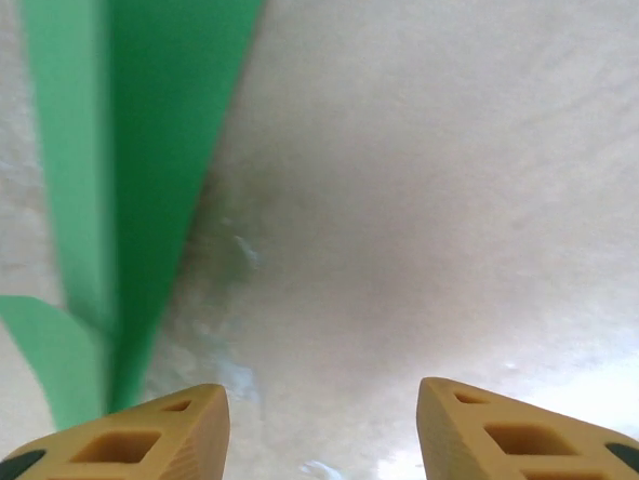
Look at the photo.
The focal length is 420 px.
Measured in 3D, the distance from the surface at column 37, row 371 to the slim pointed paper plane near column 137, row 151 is 9.4 centimetres.
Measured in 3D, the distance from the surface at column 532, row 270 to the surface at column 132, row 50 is 14.1 centimetres.
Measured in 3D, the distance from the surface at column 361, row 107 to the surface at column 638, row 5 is 7.3 centimetres.
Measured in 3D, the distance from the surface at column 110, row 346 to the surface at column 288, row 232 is 7.4 centimetres.
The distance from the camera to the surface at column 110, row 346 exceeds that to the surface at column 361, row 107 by 2.0 centimetres.
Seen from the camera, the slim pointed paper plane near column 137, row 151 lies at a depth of 13.9 centimetres.
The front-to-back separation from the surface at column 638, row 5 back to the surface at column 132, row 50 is 2.9 centimetres.
